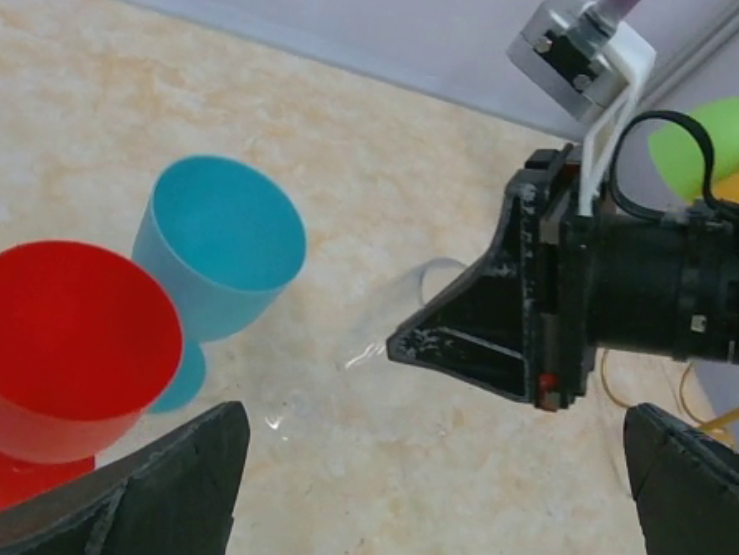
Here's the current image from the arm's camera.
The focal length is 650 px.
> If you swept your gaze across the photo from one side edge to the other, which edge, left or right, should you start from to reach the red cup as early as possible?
Left.
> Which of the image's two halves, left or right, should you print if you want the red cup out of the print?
Right.
